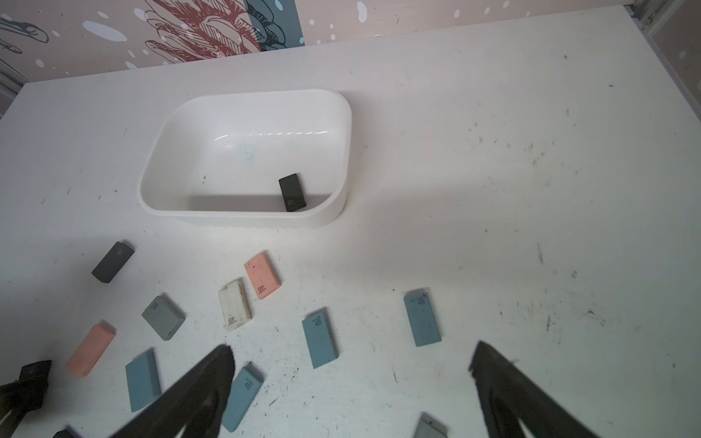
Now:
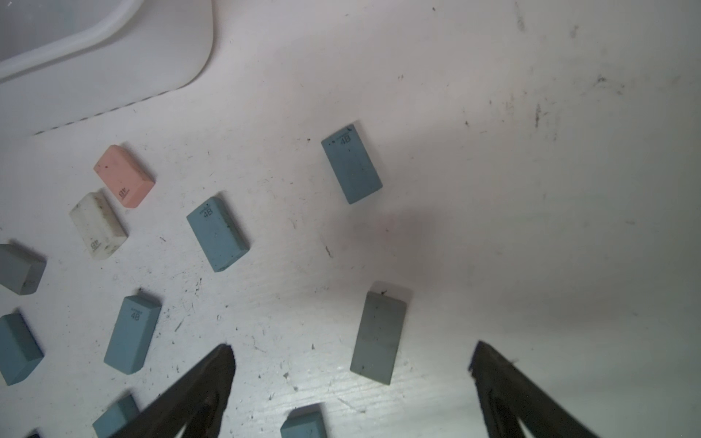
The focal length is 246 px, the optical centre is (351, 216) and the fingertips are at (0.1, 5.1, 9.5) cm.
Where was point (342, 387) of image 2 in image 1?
out of view
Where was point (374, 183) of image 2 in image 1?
[436, 337]
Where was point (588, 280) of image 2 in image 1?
out of view
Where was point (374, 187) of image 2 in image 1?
[435, 340]
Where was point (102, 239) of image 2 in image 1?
[238, 318]
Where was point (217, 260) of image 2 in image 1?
[317, 360]
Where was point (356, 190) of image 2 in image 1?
[423, 339]
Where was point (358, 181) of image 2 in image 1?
[425, 333]
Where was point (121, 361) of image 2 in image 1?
[229, 420]
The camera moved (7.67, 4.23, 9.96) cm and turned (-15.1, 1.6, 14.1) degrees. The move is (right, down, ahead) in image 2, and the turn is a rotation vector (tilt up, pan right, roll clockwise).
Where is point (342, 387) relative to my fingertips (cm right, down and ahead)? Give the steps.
Match in image 1: out of view, so can't triangulate
Depth: about 15.6 cm
Right of the camera: about -0.6 cm
Down from the camera: about 10.1 cm
From the fingertips = (right, down, depth) - fingertips = (-0.6, 10.1, 15.6) - (0.1, 5.1, 9.5) = (-0.7, 5.0, 6.1) cm
Would closing now pinch that exact spot? no
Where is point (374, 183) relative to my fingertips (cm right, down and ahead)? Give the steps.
Match in image 1: (436, 337)
Lens distortion: small
With the camera's turn undone = (436, 337) rotated by (15.1, -1.6, -14.1) degrees = (439, 243)
Shift in x = 439 - 374 = 65 px
Pixels from centre = 439 - 351 = 88 px
Depth = (focal length * move right - pixels from centre * move ahead) / shift = (246 * 7.67 - 88 * 9.96) / 65 = (1886.82 - 876.48) / 65 = 1010.34 / 65 = 15.5 cm
Right of the camera = (x - centre x) * depth / focal length = (374 - 351) * 15.5 / 246 = 1.4 cm
Down from the camera = (y - centre y) * depth / focal length = (183 - 216) * 15.5 / 246 = -2.1 cm
From the fingertips = (right, down, depth) - fingertips = (1.4, -2.1, 15.5) - (0.1, 5.1, 9.5) = (1.3, -7.2, 6.0) cm
Would closing now pinch that exact spot? no
